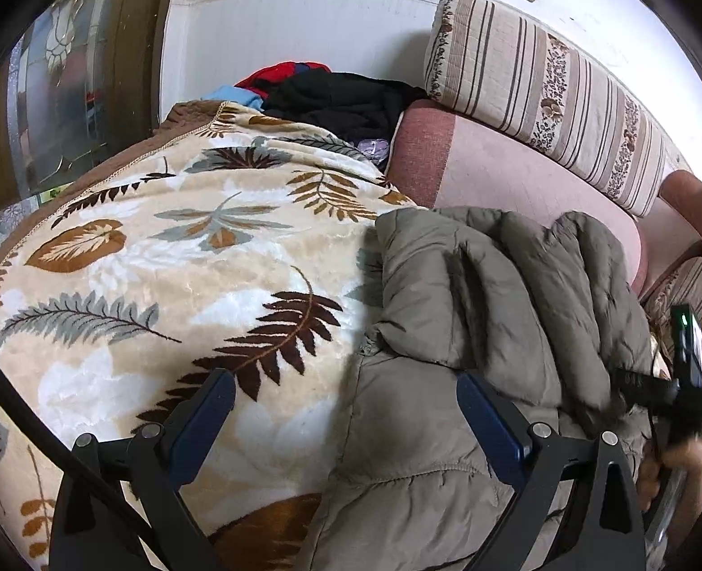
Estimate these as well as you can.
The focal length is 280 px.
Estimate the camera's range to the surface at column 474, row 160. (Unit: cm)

Looks like 45.3cm.

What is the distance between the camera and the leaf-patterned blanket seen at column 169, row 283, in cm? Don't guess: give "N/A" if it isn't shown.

I'd say 21.4cm.

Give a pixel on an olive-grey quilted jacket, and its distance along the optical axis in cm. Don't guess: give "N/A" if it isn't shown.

column 483, row 307, 18.7cm

